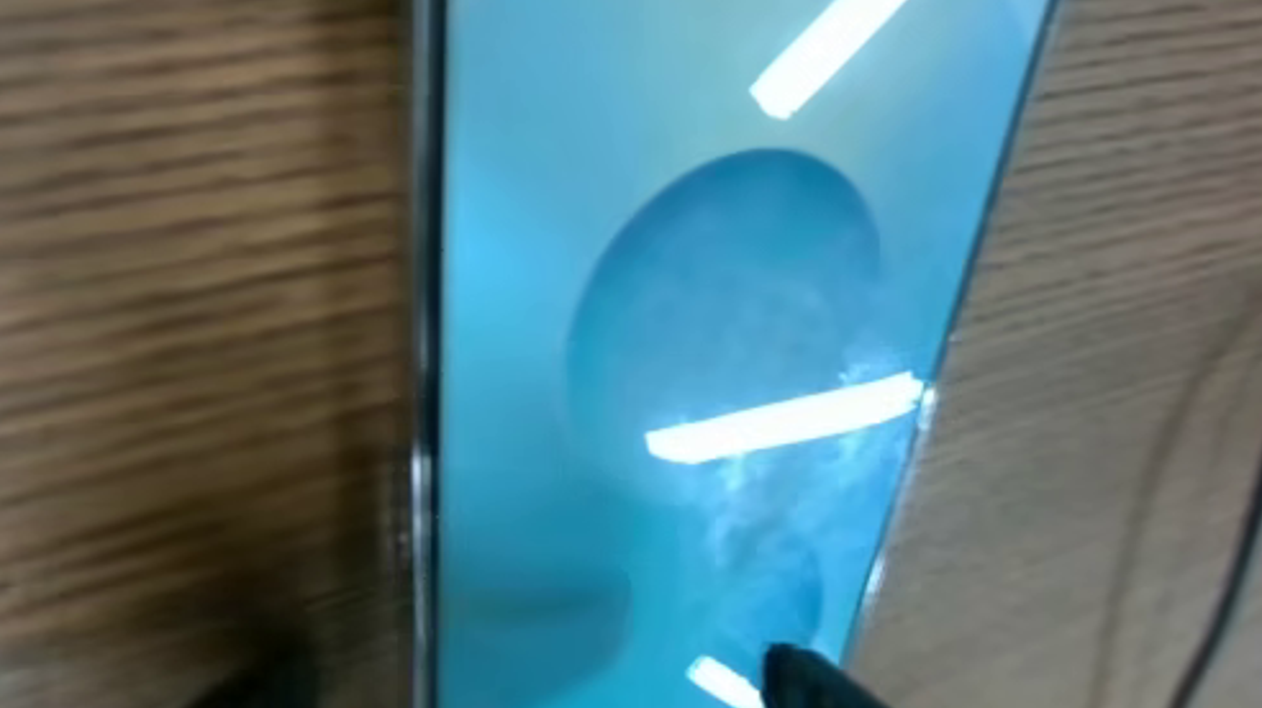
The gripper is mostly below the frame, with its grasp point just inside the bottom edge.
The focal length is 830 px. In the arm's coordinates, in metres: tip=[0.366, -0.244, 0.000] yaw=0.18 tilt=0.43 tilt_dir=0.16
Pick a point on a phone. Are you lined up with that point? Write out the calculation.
Phone: pixel (719, 101)
Spot straight below the gripper: (523, 653)
Gap right in the picture ~ 0.019 m
Gap up in the picture ~ 0.063 m
Picture right, in the arm's axes = (cos(yaw), sin(yaw)) = (cos(0.18), sin(0.18)) = (0.984, 0.179)
Picture up, in the arm's axes = (-sin(yaw), cos(yaw)) = (-0.179, 0.984)
Move = gap right * picture right + gap up * picture up = 0.019 * (0.984, 0.179) + 0.063 * (-0.179, 0.984) = (0.007, 0.065) m
New position = tip + move = (0.366, -0.244) + (0.007, 0.065) = (0.373, -0.179) m
Distance to move = sqrt(0.007**2 + 0.065**2) = 0.065 m
Lined up (within 0.02 m)? 0.065 >= 0.02, so no
